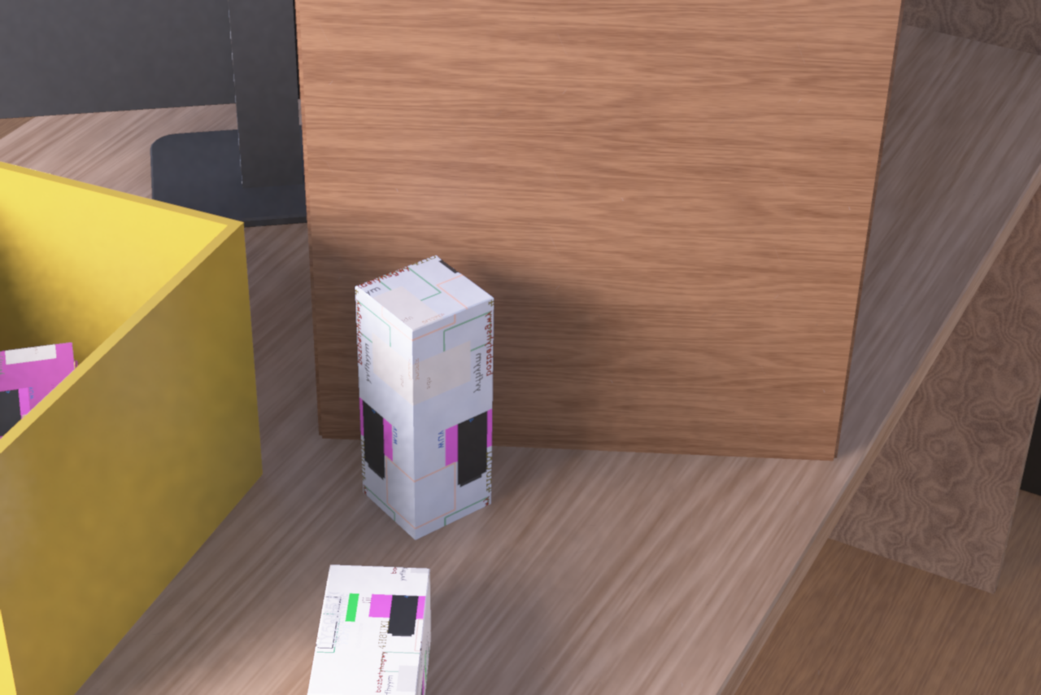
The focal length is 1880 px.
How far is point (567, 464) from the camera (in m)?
1.422
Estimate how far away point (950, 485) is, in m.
2.349
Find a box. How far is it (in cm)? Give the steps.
Location: (425, 394)
Edge pixels: (423, 260), (433, 531)
Apparent span = √((433 − 423)² + (531 − 260)²) = 271 px
Physical span ≈ 19.8 cm
Distance = focal length × physical span / apparent span = 1880 × 19.8 / 271 = 137.4 cm
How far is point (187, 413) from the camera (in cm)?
127.0
